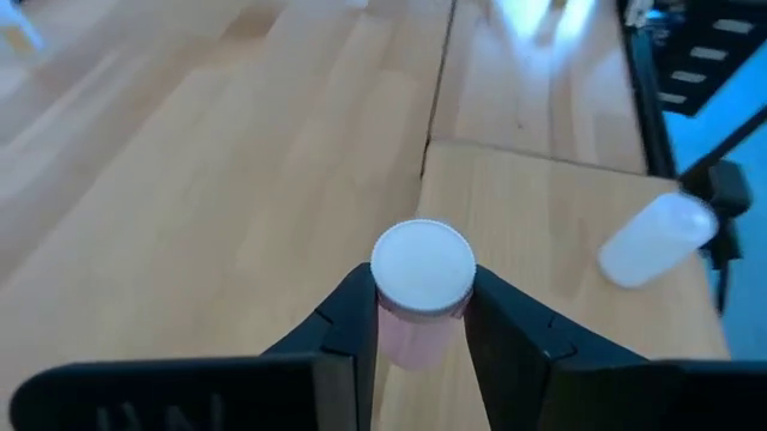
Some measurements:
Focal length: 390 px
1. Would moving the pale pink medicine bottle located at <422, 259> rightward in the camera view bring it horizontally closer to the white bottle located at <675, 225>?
yes
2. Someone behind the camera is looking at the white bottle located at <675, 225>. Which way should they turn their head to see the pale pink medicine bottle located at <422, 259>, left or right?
left
